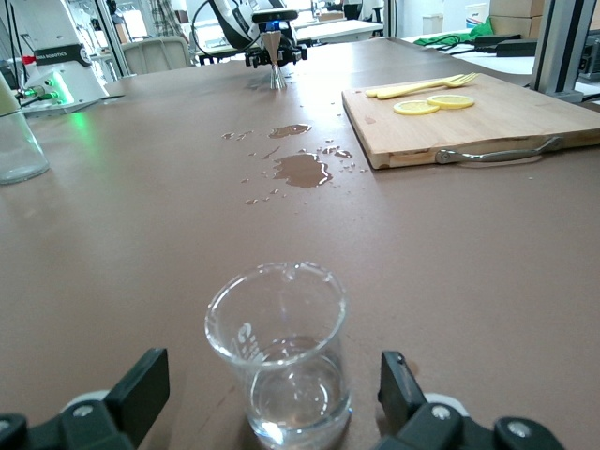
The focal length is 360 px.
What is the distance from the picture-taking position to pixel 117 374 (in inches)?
7.19

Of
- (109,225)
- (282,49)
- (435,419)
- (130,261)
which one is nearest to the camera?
(435,419)

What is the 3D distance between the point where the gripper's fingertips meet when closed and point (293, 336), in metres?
0.022

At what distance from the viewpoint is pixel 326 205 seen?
1.018ft

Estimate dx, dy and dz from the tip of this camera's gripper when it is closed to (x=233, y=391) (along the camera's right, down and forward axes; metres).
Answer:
(-0.021, 0.016, 0.002)

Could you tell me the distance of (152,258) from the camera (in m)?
0.274

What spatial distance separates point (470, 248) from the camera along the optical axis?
0.233m

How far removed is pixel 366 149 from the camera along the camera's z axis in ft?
1.280

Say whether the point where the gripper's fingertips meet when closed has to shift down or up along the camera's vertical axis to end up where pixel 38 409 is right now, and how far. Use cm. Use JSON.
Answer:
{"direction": "down", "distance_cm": 2.7}

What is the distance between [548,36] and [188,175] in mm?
490

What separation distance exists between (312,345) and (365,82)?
2.265 ft

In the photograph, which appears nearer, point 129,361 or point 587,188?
point 129,361

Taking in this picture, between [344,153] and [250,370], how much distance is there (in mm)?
305

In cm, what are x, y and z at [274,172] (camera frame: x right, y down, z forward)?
(-3.0, -5.9, 39.3)

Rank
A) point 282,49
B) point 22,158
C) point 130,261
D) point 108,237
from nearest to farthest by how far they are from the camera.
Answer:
point 130,261
point 108,237
point 22,158
point 282,49

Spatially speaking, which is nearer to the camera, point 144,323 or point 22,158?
point 144,323

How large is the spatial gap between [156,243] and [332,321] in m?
0.175

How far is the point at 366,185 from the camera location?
0.335 meters

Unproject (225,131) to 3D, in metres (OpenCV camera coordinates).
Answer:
(-0.120, -0.149, 0.567)

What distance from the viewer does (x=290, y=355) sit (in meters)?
0.176

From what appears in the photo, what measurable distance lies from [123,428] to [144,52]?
2.825 meters

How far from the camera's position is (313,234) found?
273mm

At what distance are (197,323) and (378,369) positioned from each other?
0.104 m

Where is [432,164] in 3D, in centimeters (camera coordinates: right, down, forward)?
(12.7, -6.1, 35.4)

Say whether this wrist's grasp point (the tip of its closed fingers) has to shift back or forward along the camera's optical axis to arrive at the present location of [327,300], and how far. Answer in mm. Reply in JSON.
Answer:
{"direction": "forward", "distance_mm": 27}

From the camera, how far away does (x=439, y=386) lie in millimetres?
154
